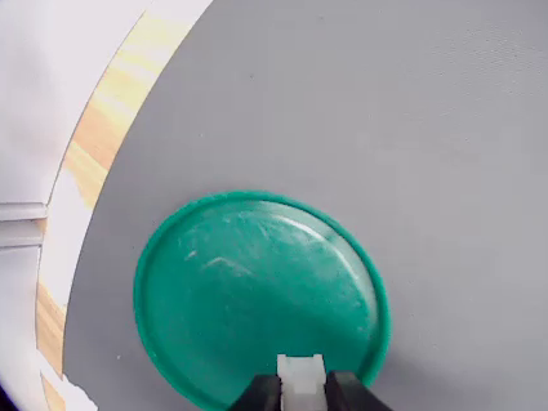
Operator: What distance is pixel [52, 147] from the camera at?
A: 3.5 cm
B: 12.2 cm
C: 6.5 cm
Robot: B: 12.2 cm
Operator: Give me the range from the camera to pixel [396, 99].
A: 5.4 cm
B: 10.5 cm
Robot: B: 10.5 cm
Operator: depth of the green lid at [245, 296]
A: 2.3 cm
B: 5.0 cm
C: 11.0 cm
Robot: C: 11.0 cm
Operator: What's the camera's distance to pixel [508, 183]?
A: 21.1 cm
B: 46.3 cm
C: 9.6 cm
D: 4.4 cm
Robot: C: 9.6 cm
